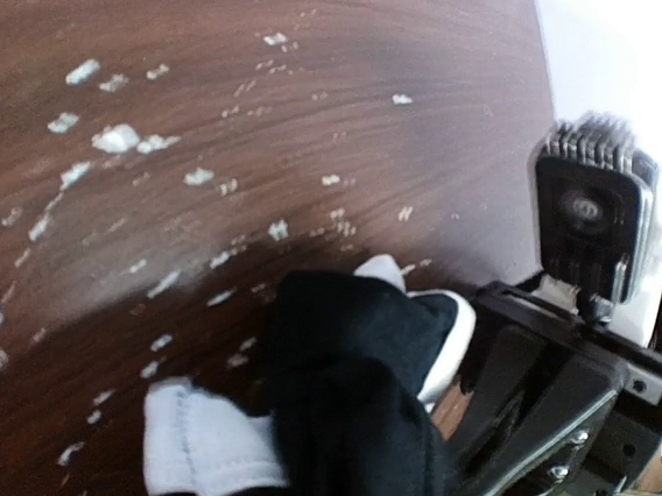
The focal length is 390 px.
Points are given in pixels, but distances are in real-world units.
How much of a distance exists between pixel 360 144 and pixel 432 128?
5.4cm

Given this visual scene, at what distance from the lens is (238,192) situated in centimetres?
8.9

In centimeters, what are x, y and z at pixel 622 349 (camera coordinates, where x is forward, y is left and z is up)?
(11.4, -10.8, -3.7)

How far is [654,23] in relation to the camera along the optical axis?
314mm

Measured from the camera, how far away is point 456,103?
178 millimetres

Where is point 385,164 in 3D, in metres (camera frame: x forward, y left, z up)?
(0.133, -0.019, 0.029)

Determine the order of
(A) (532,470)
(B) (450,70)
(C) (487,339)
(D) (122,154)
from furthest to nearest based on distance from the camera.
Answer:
(B) (450,70) → (C) (487,339) → (A) (532,470) → (D) (122,154)

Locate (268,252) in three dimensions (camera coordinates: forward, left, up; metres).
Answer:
(0.097, 0.015, -0.001)

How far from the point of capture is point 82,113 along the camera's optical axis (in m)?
0.060

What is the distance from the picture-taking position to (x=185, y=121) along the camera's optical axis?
0.253 ft

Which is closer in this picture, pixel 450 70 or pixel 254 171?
pixel 254 171

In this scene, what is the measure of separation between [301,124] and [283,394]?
69 mm

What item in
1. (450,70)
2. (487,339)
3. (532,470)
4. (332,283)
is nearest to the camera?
(332,283)

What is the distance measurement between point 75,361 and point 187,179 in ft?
0.141

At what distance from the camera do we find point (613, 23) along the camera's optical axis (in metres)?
0.348

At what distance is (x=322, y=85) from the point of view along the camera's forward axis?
10.7 cm

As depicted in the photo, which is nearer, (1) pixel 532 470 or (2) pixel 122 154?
(2) pixel 122 154

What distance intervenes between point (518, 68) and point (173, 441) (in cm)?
33.4

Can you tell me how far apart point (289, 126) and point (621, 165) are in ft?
0.277

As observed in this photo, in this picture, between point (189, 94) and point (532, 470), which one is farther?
point (532, 470)

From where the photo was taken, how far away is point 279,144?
0.319 ft

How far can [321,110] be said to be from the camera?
4.25 inches

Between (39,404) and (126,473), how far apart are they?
2.5 cm
